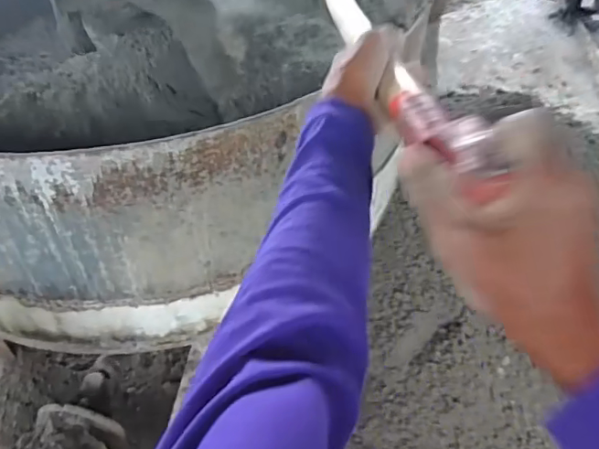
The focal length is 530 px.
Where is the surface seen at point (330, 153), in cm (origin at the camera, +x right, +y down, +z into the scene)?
(2.2, -5.5, 40.7)

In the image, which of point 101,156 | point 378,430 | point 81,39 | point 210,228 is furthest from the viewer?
point 378,430

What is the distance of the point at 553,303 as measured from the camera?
27.1cm

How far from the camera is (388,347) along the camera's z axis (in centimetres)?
136.6

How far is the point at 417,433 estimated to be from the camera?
1.377m

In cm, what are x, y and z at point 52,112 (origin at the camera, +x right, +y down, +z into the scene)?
(-52.9, -24.0, 107.2)

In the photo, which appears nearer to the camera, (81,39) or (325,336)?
(325,336)

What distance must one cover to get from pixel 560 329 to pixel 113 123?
0.950m

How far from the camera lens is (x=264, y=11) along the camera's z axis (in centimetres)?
98.9

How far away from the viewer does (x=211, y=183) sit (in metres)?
0.784

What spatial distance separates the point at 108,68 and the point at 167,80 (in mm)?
190

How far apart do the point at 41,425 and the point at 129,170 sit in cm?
70.4

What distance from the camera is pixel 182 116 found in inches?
40.32

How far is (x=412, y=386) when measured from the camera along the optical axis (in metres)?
1.369

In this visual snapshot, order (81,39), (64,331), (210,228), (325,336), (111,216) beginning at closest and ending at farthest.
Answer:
(325,336), (111,216), (210,228), (64,331), (81,39)

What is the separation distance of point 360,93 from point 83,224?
49.2 centimetres

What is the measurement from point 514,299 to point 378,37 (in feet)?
0.977

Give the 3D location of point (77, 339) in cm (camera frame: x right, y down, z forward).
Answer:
(-44.4, 22.8, 101.8)

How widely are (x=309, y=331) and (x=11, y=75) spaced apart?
1180 millimetres

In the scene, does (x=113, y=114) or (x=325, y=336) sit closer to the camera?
(x=325, y=336)

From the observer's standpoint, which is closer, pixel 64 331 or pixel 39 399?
pixel 64 331

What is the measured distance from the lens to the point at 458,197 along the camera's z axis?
28.6 centimetres

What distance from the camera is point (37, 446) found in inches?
41.31
